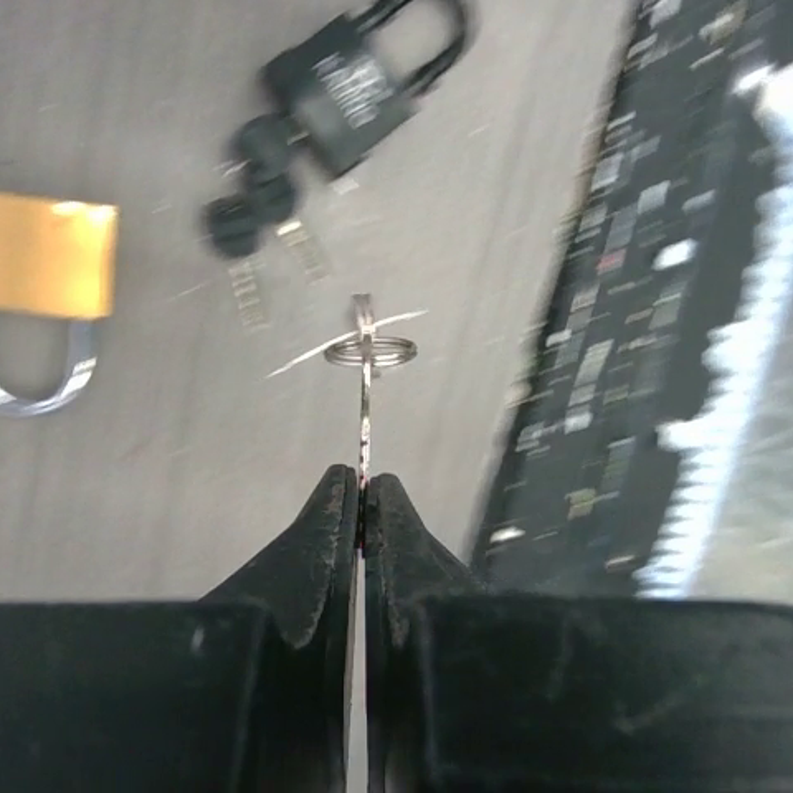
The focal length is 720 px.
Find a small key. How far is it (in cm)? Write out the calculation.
Location: (271, 194)
Edges: (255, 169), (326, 275)
Size in the image = sqrt((326 - 255)^2 + (275 - 169)^2) = 128 px
True size ≈ 6.1 cm
Distance from the camera = focal length * true size / size in the image = 720 * 6.1 / 128 = 34.3 cm
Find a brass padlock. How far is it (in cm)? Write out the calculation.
Location: (28, 243)
Edges: (19, 417), (34, 198)
Size in the image = sqrt((34 - 19)^2 + (417 - 198)^2) = 220 px
True size ≈ 10.3 cm
Distance from the camera = focal length * true size / size in the image = 720 * 10.3 / 220 = 33.7 cm
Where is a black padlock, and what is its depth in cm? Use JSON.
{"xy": [339, 94], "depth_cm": 30.8}
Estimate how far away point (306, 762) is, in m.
0.065
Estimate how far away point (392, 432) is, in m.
0.377
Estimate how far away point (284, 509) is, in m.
0.376
